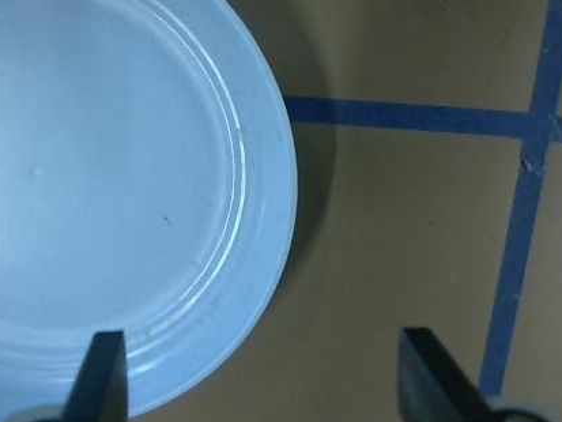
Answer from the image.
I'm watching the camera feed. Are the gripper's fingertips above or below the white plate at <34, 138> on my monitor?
below

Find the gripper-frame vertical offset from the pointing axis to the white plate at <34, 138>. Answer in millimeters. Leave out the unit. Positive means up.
48

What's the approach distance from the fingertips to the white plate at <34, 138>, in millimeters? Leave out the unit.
86

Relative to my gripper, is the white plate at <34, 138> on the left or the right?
left

